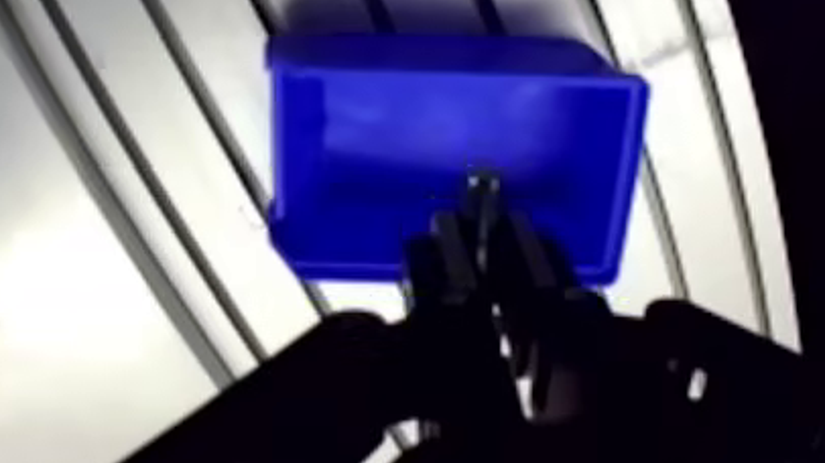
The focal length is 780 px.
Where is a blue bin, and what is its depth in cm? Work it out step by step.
Location: (409, 108)
Opposite edges: (274, 157), (638, 160)
Size in the image = sqrt((638 - 274)^2 + (160 - 157)^2) = 364 px
Physical size: about 16.9 cm
Depth = focal length * physical size / size in the image = 780 * 16.9 / 364 = 36.2 cm
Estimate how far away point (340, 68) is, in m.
0.318
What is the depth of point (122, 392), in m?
0.465
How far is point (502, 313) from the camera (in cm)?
15.2
